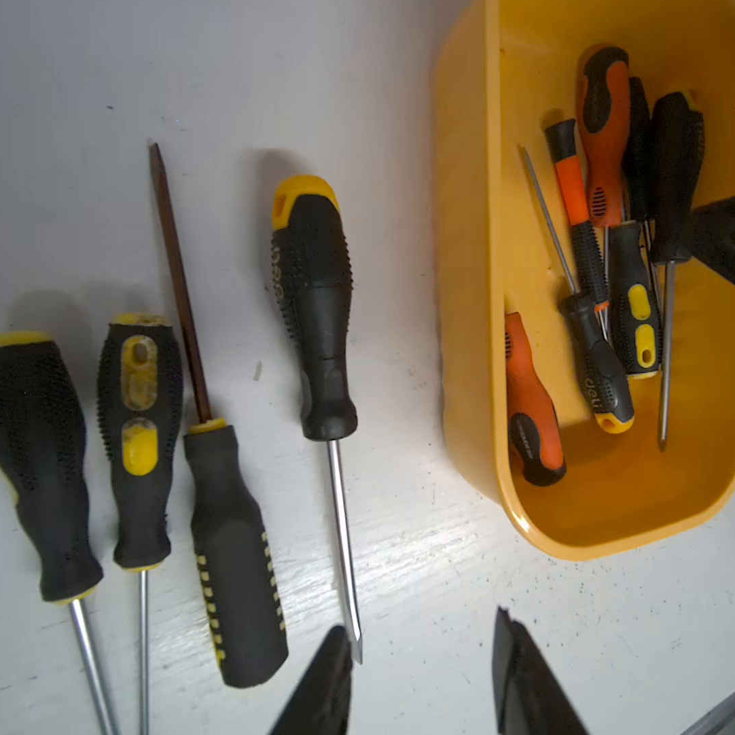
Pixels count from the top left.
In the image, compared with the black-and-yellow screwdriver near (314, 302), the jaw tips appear lower.
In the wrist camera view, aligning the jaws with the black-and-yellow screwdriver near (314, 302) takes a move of 41 millimetres left and 36 millimetres up.
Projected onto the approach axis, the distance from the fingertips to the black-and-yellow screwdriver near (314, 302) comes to 103 millimetres.
